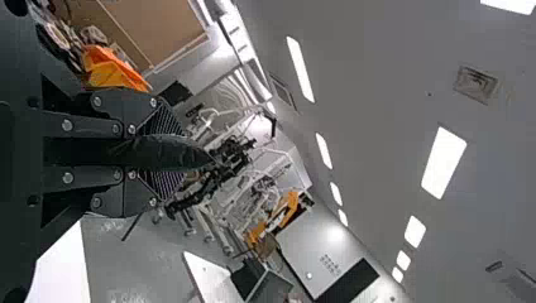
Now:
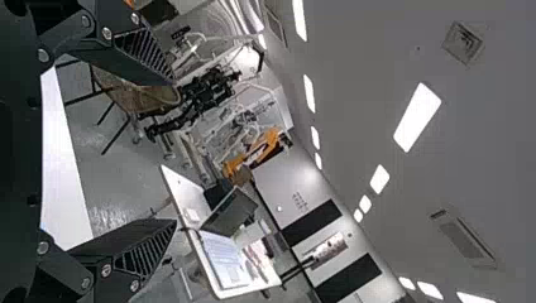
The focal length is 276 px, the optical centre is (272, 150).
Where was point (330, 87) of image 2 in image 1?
[344, 142]
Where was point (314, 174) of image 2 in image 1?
[340, 233]
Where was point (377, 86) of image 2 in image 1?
[393, 135]
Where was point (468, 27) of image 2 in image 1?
[477, 68]
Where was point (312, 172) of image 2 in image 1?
[339, 230]
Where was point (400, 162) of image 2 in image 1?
[433, 210]
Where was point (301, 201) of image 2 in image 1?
[331, 263]
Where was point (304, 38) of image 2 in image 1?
[311, 100]
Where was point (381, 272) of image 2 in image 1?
out of view
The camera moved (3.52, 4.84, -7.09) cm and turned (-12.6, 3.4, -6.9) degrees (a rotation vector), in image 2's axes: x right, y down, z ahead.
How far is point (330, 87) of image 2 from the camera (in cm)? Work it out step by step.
Match in image 1: (344, 142)
Lens distortion: small
With the camera's turn undone = (344, 142) rotated by (12.6, -3.4, 6.9) degrees = (333, 89)
Disparity in x = 333 - 330 = 3 px, too small to triangulate
Depth ≈ 474.1 cm
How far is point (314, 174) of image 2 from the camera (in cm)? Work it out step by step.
Match in image 1: (340, 233)
Lens distortion: small
With the camera's turn undone = (340, 233) rotated by (12.6, -3.4, 6.9) degrees = (314, 176)
Disparity in y = 176 - 174 = 2 px, too small to triangulate
Depth ≈ 798.9 cm
